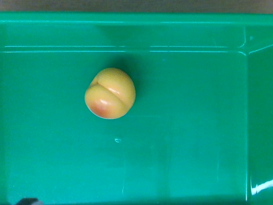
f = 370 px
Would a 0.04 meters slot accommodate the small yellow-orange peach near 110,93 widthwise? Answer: No.
